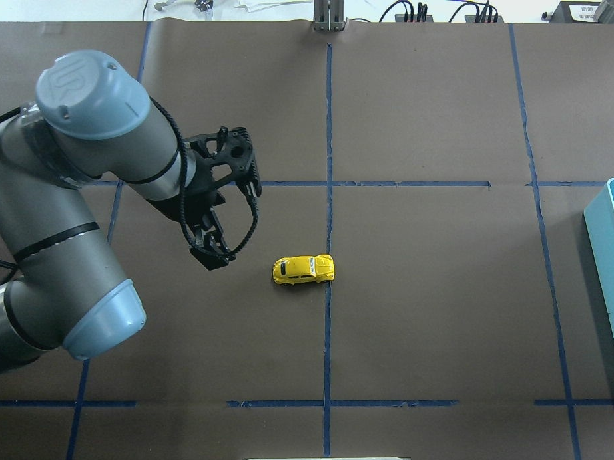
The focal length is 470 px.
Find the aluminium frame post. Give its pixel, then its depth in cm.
(328, 15), 99.0 cm
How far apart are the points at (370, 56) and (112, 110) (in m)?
0.73
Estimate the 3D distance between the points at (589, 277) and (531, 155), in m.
0.26
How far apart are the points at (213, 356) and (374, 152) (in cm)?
48.8
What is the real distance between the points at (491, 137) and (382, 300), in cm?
40.7
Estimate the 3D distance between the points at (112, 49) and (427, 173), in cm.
73.0
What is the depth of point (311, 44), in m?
1.02
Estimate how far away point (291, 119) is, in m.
0.95
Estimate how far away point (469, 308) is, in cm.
81.7
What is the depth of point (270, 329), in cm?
79.9
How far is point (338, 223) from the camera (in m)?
0.87
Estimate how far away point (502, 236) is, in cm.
86.3
